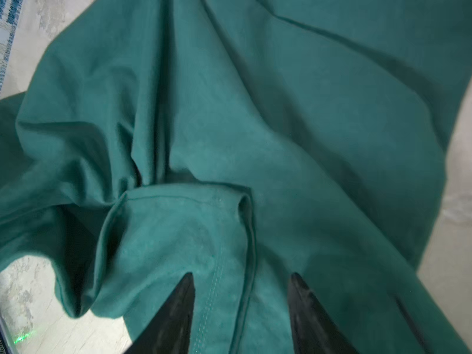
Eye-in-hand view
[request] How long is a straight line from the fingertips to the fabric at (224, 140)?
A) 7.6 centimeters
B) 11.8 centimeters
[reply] A
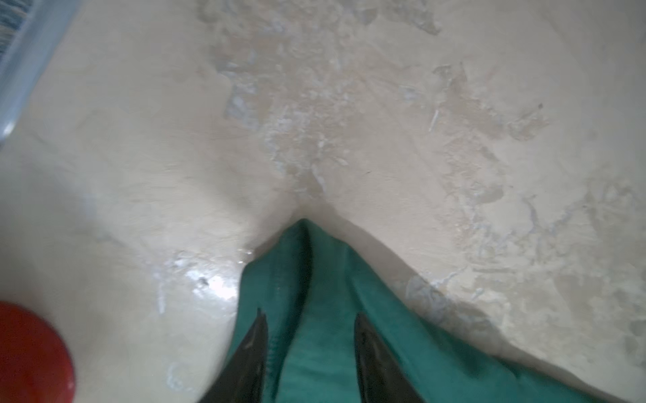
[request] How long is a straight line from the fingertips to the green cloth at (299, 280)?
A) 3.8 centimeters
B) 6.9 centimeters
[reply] A
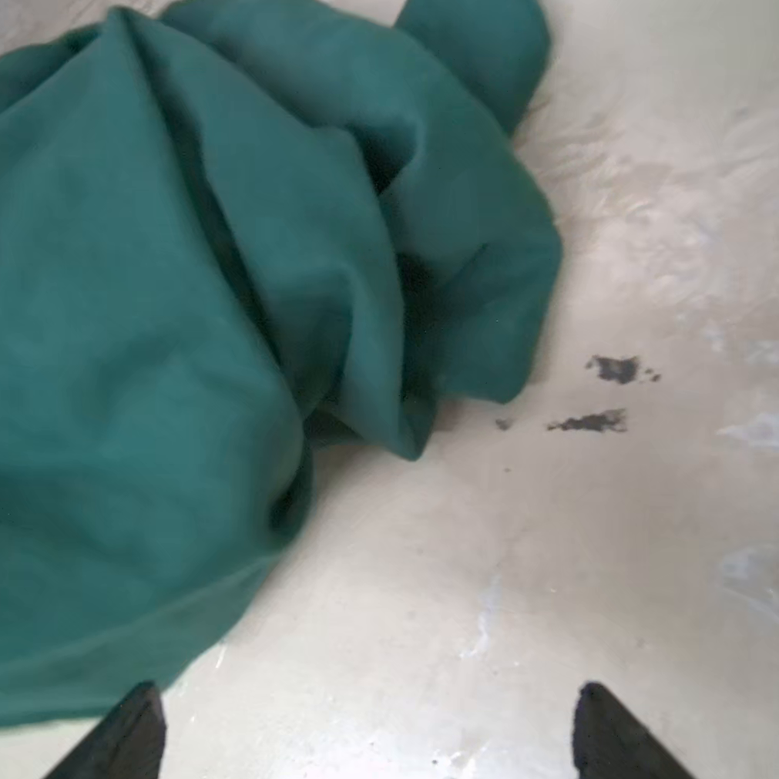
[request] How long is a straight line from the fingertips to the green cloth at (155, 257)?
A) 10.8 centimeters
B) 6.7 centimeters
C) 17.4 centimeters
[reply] A
